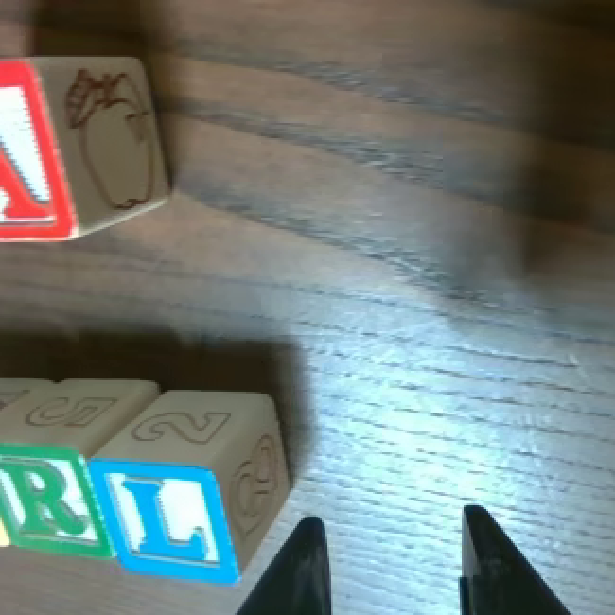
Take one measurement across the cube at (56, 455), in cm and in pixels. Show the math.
Real span ~ 4.0 cm
Edges: (30, 547), (78, 380)
Span in pixels = sqrt((78 - 30)**2 + (547 - 380)**2) = 174 px
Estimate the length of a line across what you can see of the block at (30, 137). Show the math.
Real span ~ 2.9 cm
Edges: (25, 60), (38, 239)
Span in pixels = sqrt((38 - 25)**2 + (239 - 60)**2) = 179 px
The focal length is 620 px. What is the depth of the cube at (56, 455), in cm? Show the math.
Depth = focal length * real span / span in pixels = 620 * 4.0 / 174 = 14.3 cm
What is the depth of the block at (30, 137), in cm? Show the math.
Depth = focal length * real span / span in pixels = 620 * 2.9 / 179 = 10.0 cm
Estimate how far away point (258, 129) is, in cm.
12.0
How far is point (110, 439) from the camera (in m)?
0.14
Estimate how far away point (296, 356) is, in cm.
13.9
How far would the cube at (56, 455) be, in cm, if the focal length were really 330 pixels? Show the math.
Depth = focal length * real span / span in pixels = 330 * 4.0 / 174 = 7.6 cm
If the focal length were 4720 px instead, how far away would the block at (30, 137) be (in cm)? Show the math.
Depth = focal length * real span / span in pixels = 4720 * 2.9 / 179 = 76.5 cm
